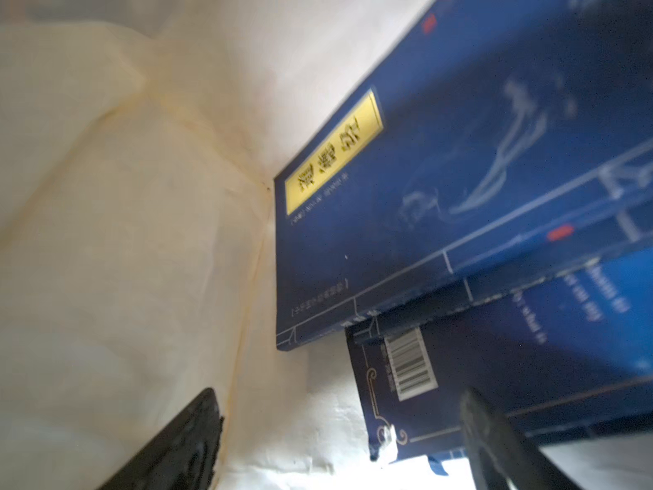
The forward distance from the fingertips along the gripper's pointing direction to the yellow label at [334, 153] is 4.8 in.
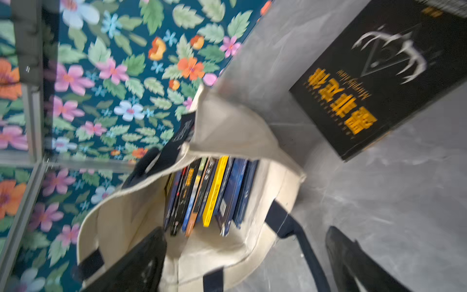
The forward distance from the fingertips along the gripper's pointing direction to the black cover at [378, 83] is 6.1 in.
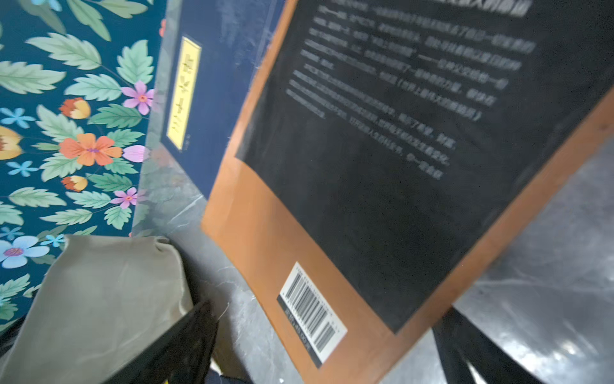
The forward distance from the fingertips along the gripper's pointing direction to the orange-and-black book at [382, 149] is 1.3 in.
